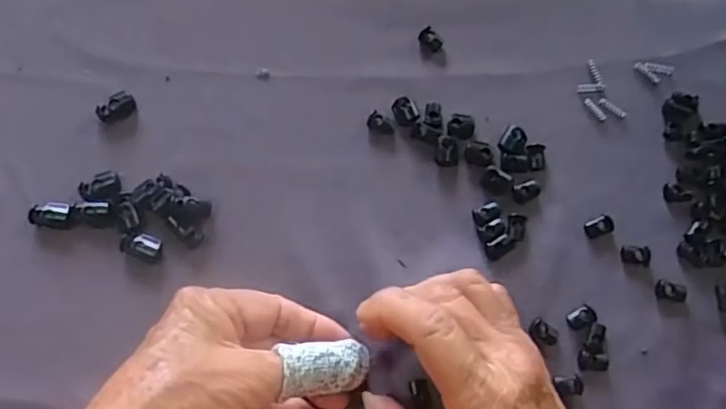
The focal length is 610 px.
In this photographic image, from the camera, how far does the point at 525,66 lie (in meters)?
0.344

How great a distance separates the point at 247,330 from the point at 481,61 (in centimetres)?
19.6

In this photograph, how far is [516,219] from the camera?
323 mm

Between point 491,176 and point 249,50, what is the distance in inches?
6.04

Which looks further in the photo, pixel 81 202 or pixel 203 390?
pixel 81 202

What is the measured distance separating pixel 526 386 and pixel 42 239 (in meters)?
0.254

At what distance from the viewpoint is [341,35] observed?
0.348 m

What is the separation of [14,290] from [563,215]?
0.292m

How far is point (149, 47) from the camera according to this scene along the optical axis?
34.5 cm

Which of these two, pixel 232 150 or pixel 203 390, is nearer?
pixel 203 390

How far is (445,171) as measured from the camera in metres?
0.331

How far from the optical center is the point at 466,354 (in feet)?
0.786

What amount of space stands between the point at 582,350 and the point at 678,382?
0.169 ft

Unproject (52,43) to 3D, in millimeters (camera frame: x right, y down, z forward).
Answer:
(-175, -91, 342)

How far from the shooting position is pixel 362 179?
33.4 cm

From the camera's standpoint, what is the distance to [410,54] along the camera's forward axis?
1.136 ft

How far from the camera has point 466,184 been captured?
329 mm

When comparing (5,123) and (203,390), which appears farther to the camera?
(5,123)

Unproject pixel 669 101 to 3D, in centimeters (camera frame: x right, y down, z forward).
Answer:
(17.1, -5.7, 33.7)

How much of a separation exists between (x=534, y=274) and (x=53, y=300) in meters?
0.251

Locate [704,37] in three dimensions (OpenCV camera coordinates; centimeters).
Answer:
(19.4, -9.4, 34.4)
